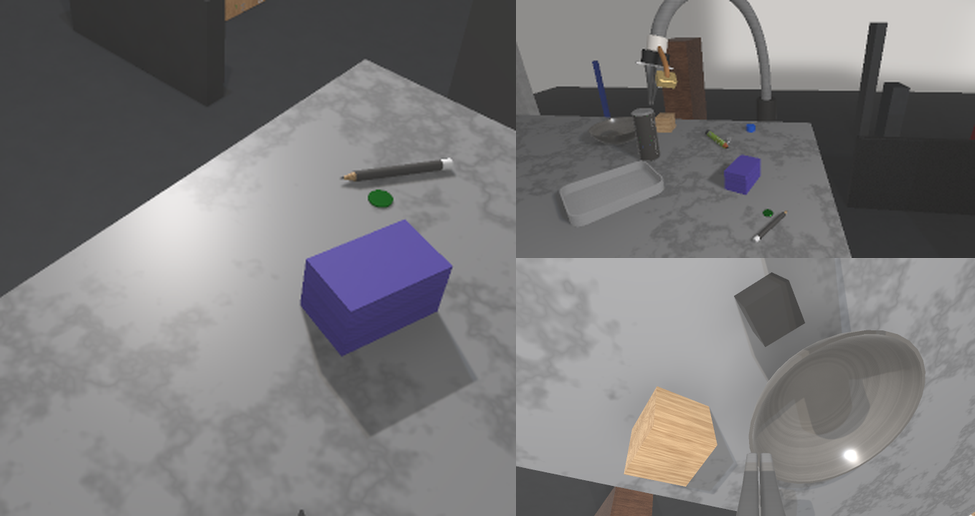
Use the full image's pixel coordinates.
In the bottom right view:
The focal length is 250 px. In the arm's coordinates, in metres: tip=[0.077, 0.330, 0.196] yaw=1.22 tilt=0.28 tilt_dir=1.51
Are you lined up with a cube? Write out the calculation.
Cube: at (670, 439)
Where the gripper would land: (720, 360)
Offset right in the picture ≈ -0.046 m
Offset up in the picture ≈ -0.032 m
Picture right, in the arm's axes = (cos(yaw), sin(yaw)) = (cos(1.22), sin(1.22)) = (0.344, 0.939)
Picture up, in the arm's axes = (-sin(yaw), cos(yaw)) = (-0.939, 0.344)
Move = offset right · picture right + offset up · picture up = -0.046 · (0.344, 0.939) + (-0.032) · (-0.939, 0.344) = (0.014, -0.054) m
New position = tip + move = (0.077, 0.330) + (0.014, -0.054) = (0.091, 0.276) m
Distance to move = √(0.014² + (-0.054)²) = 0.056 m
Lined up (within 0.02 m)? 0.056 ≥ 0.02, so no
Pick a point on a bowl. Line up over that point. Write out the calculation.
Bowl: at (837, 405)
Where the gripper would land: (720, 360)
Offset right in the picture ≈ 0.122 m
Offset up in the picture ≈ -0.067 m
Picture right, in the arm's axes = (cos(yaw), sin(yaw)) = (cos(1.22), sin(1.22)) = (0.344, 0.939)
Picture up, in the arm's axes = (-sin(yaw), cos(yaw)) = (-0.939, 0.344)
Move = offset right · picture right + offset up · picture up = 0.122 · (0.344, 0.939) + (-0.067) · (-0.939, 0.344) = (0.105, 0.092) m
New position = tip + move = (0.077, 0.330) + (0.105, 0.092) = (0.182, 0.422) m
Distance to move = √(0.105² + 0.092²) = 0.140 m
Lined up already (within 0.02 m)? 0.140 ≥ 0.02, so no
